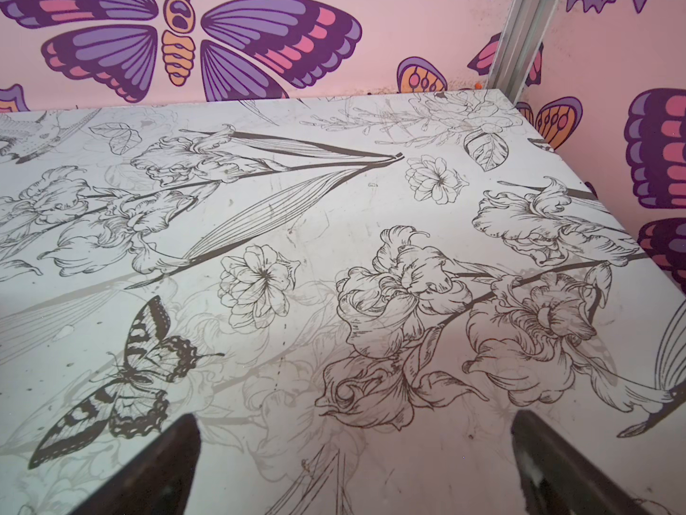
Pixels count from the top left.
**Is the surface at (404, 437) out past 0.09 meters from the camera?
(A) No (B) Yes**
(B)

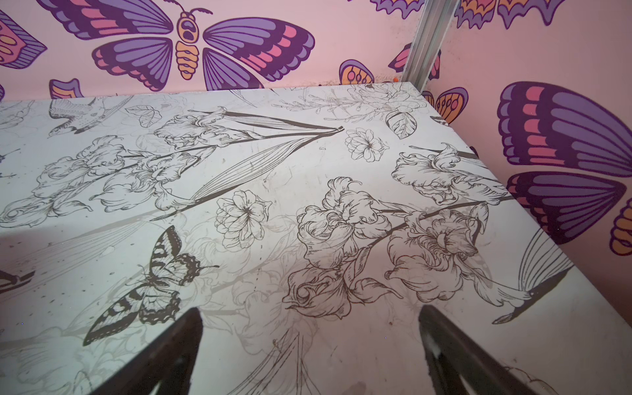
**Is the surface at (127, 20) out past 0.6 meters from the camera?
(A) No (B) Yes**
(A)

